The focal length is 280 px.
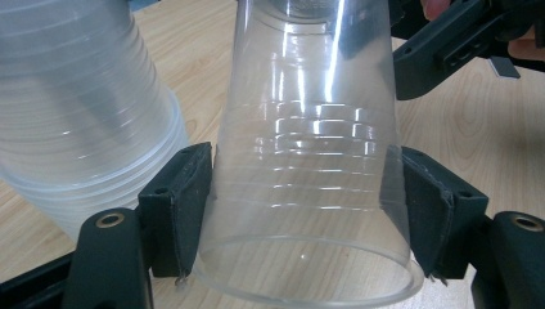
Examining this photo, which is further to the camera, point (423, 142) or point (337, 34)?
point (423, 142)

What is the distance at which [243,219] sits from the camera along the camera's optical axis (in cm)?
7.6

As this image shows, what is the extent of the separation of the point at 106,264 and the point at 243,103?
0.05 meters

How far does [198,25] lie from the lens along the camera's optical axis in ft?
1.32

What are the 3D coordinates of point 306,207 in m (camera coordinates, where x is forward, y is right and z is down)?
(0.072, 0.009, 0.014)

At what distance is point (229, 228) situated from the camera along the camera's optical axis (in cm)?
7.8

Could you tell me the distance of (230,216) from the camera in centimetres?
7.9

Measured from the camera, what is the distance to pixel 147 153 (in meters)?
0.11

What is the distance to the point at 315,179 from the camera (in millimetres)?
73

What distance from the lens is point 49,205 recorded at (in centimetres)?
10.5

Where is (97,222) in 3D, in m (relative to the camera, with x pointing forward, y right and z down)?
(0.067, -0.042, 0.016)

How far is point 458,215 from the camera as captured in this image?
0.199 ft

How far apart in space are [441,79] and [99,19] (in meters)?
0.13

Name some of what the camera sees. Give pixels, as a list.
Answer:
- single clear cup (309, 147)

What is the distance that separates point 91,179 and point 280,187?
72mm

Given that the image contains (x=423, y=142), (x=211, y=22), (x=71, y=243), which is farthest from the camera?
(x=211, y=22)

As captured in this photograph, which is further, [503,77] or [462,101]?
[503,77]

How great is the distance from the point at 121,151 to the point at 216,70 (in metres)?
0.24
